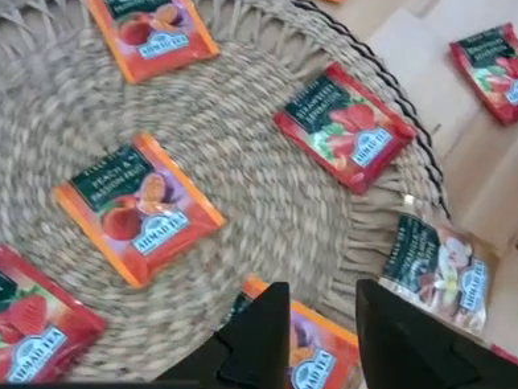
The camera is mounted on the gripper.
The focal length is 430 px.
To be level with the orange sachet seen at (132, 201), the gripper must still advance 5.4 inches.
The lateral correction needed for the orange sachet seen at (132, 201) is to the left.
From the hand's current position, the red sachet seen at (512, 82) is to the right.
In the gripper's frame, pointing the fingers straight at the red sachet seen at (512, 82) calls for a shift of 6.1 inches to the right and 1.9 inches up.
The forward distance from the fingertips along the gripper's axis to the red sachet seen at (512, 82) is 9.3 inches.
